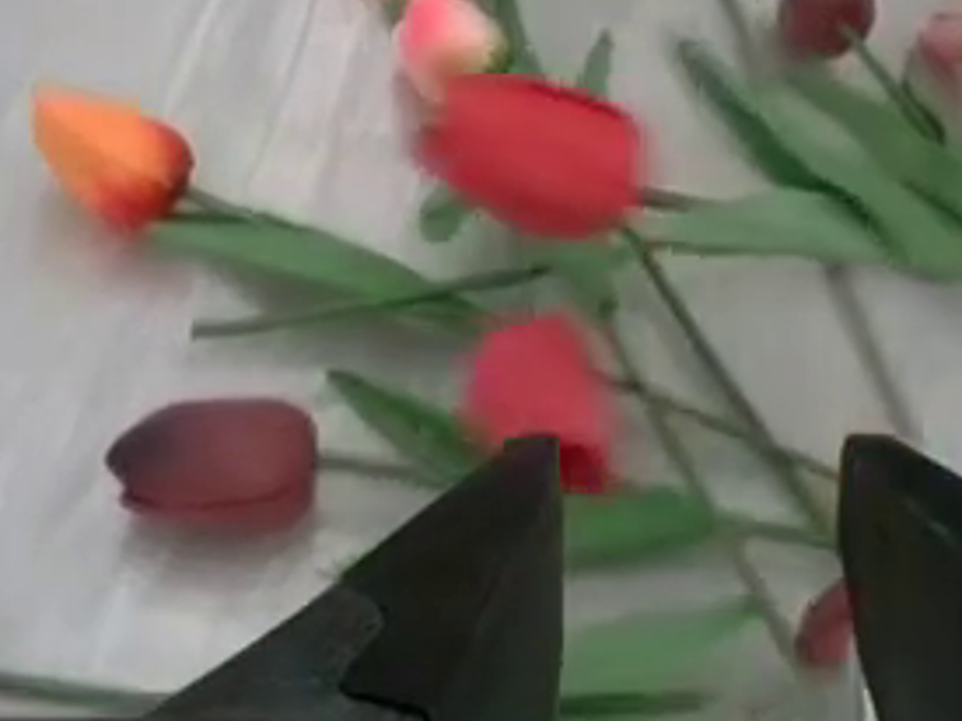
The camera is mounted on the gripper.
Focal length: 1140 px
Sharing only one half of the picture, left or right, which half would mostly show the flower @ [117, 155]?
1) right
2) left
2) left
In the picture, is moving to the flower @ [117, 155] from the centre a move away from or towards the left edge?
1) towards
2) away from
1) towards
